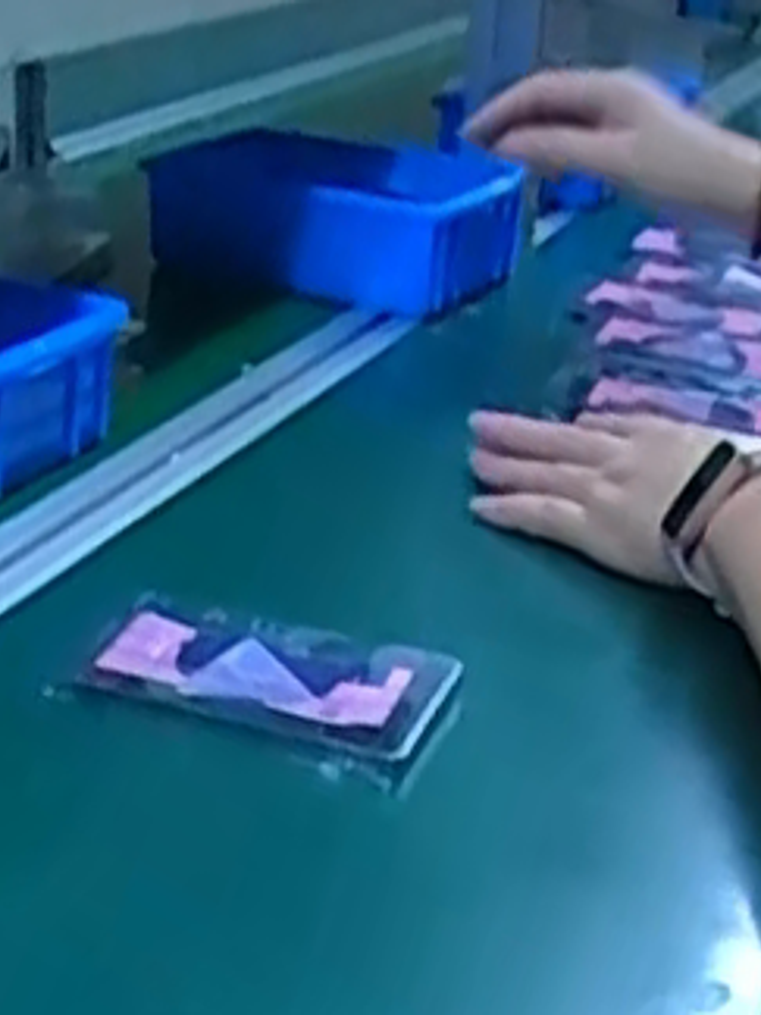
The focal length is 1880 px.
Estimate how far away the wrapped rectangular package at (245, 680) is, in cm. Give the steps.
Edge pixels: (108, 633), (438, 714)
Physical span ≈ 11.3 cm
Span in pixels = √((438 - 108)² + (714 - 633)²) = 340 px
Depth = focal length · physical span / span in pixels = 1880 · 11.3 / 340 = 62.5 cm
